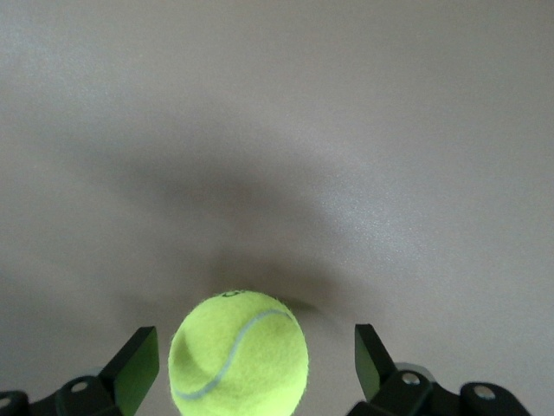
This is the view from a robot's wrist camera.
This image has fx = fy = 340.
Find the distance between the spot at (327,90) and the camera. Tell me briefly.
Estimated at 18.1 cm.
What's the length of the vector from the spot at (393,310) to the spot at (198,63)? Tell me briefly.
I get 17.4 cm.
From this vantage point, how far off is the spot at (284,220)? Tell me briefly.
That's 18.5 cm.
How far are the spot at (284,220) and the spot at (229,265) from each other? Tell me briefly.
Looks like 4.0 cm.
Give me the depth of the spot at (229,265). Tell me briefly.
Its depth is about 18.8 cm.
Tell me how far into the scene the spot at (217,375) sits, measured from the camera. Tell me briefly.
The camera is 13.6 cm from the spot at (217,375).
How far off is the spot at (353,392) from whoever took this picture? Tell me briefly.
The depth is 19.0 cm.
